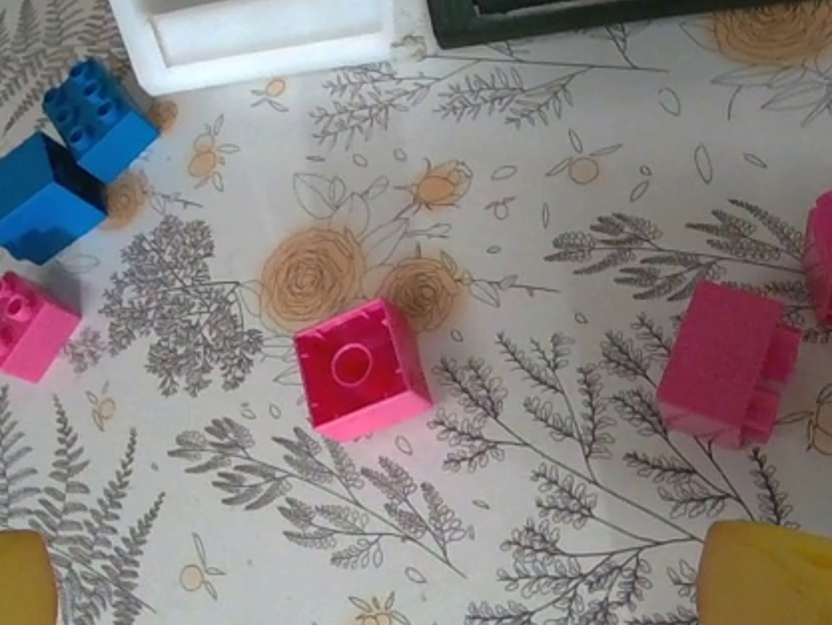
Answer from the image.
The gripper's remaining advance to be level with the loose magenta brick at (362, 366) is 0.125 m.
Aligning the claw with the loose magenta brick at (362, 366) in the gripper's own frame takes 0.002 m to the left and 0.050 m down.
